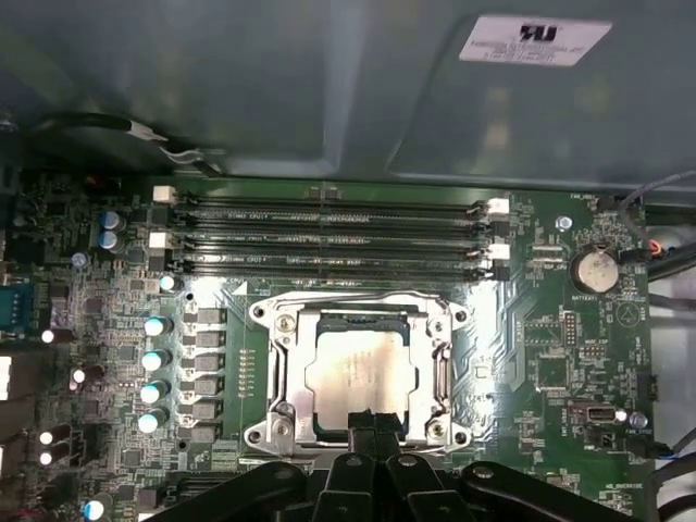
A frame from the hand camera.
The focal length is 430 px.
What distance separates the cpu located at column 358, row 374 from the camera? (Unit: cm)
Roughly 19.3 centimeters.
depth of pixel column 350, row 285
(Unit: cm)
I'd say 20.4 centimeters.
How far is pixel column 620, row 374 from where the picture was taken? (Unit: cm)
That's 20.9 centimeters.
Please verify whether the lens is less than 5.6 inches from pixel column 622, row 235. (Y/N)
N.
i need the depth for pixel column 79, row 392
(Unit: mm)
Maybe 192 millimeters.
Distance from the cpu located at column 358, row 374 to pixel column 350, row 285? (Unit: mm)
Around 41 millimeters, point to point.
